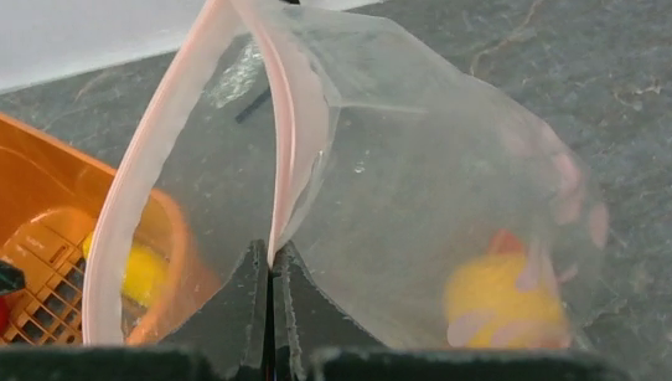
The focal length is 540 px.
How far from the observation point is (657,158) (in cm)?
46.7

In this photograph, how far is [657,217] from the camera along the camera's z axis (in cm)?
43.6

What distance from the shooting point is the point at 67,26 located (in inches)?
30.02

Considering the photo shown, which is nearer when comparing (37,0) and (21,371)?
(21,371)

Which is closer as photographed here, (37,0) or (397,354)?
(397,354)

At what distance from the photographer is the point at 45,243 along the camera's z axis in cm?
55.7

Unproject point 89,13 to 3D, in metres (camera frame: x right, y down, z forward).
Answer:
(-0.359, -0.259, 0.744)

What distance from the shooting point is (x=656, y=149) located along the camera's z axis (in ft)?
1.547

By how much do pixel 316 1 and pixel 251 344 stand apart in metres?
0.703

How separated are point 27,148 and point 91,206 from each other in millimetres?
86

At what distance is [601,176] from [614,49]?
0.157 m

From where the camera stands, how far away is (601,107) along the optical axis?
1.676ft

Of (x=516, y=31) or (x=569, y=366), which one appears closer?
(x=569, y=366)

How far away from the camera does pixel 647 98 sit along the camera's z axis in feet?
1.653

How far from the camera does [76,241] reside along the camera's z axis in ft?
1.802

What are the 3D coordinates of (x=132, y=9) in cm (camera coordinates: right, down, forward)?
(-29.3, -26.0, 73.9)

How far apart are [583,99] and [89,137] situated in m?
0.585

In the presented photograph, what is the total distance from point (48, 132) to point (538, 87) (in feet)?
2.069

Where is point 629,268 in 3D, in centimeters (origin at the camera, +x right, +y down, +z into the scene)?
(21.4, 5.8, 41.8)

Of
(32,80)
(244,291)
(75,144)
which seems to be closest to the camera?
(244,291)

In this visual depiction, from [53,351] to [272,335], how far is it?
0.060 metres

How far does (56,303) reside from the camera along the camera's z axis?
0.507 m

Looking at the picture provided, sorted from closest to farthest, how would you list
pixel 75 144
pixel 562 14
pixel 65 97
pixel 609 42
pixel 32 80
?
pixel 609 42 < pixel 562 14 < pixel 75 144 < pixel 65 97 < pixel 32 80
